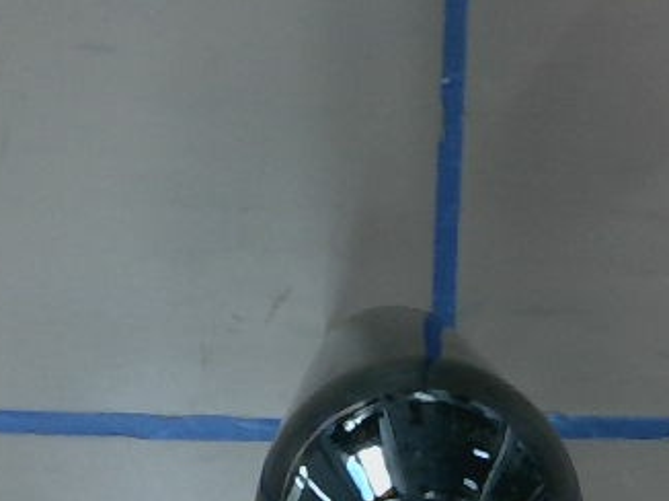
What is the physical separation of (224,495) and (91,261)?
11.2 centimetres

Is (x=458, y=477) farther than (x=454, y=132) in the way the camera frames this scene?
No

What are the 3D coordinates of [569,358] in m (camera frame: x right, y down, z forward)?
(0.099, 0.046, 0.399)

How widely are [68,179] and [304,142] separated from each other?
9.7cm

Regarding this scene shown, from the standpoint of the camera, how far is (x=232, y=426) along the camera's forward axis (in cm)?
39.9

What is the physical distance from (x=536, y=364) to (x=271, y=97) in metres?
0.157

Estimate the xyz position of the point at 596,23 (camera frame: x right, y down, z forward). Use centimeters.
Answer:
(10.8, -9.4, 38.8)

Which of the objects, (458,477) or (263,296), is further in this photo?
(263,296)

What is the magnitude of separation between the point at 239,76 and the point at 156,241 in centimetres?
7.5

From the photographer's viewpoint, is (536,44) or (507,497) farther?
(536,44)

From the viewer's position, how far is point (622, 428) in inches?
15.81

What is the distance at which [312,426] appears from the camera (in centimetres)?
21.0

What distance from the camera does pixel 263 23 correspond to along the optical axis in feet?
1.269

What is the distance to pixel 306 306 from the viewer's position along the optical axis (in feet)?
1.299

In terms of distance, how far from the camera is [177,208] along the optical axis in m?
0.392

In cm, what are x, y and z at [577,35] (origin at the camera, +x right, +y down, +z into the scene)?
(10.1, -8.9, 38.8)

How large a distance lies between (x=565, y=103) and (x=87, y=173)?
0.199 meters

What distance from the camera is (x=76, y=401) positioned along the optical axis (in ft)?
1.307

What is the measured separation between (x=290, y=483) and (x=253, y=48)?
22.5 cm

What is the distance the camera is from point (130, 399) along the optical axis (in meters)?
0.398

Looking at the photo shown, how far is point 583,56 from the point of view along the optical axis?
1.277 ft
